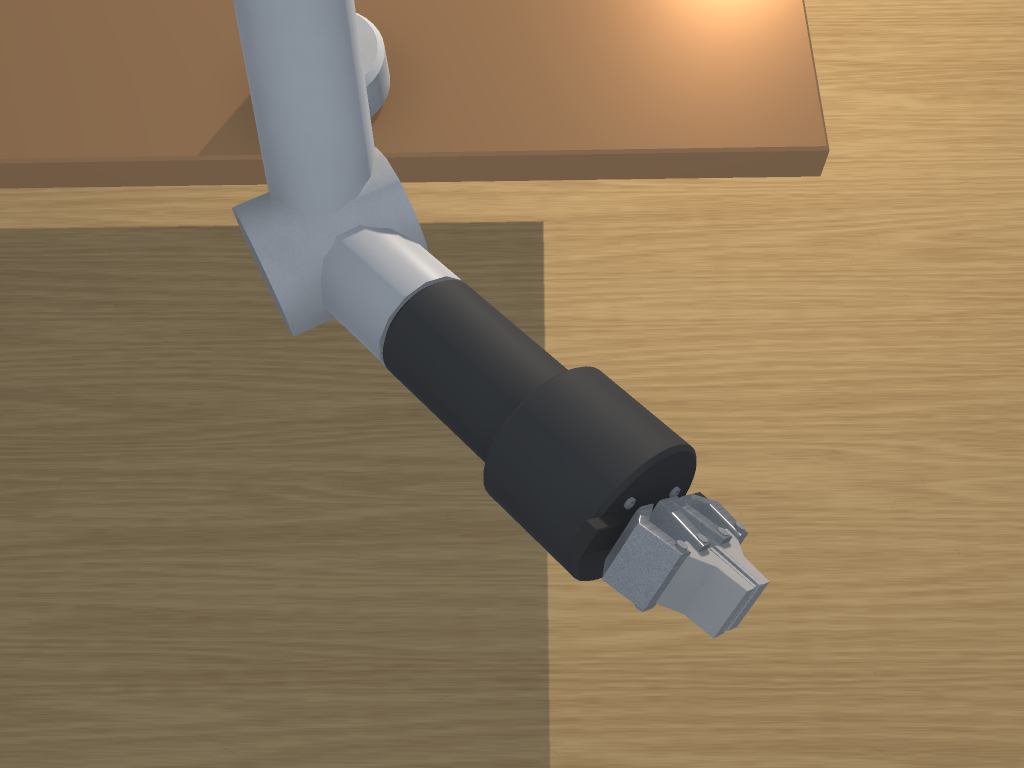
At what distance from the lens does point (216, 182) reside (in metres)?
0.720

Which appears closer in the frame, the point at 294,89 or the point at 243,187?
the point at 294,89

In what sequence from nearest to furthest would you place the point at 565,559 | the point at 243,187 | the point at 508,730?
the point at 565,559 < the point at 508,730 < the point at 243,187

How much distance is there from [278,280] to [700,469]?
0.930 m

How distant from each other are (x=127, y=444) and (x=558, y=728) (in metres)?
0.641

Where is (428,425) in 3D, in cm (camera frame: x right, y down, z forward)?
(-10.6, 5.2, 136.6)

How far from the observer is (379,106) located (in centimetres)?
70.7

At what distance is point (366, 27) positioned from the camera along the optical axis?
0.700m

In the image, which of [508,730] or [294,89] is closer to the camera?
[294,89]

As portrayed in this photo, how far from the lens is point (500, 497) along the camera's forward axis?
42.0cm

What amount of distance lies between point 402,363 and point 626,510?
0.117 metres

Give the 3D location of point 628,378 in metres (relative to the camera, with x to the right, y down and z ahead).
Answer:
(0.150, -0.007, 1.389)

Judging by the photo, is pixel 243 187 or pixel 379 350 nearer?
pixel 379 350

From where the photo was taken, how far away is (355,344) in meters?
1.424

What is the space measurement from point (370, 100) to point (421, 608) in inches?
28.22

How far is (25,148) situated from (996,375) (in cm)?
116.0

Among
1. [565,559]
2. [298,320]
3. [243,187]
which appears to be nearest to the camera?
[565,559]

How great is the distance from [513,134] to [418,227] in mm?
235

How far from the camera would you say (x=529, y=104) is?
0.711 m

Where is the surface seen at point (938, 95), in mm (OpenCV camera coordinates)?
(629, -426, 1594)

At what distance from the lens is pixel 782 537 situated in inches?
50.56

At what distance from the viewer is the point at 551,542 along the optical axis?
404 mm

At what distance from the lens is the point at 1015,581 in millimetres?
1252
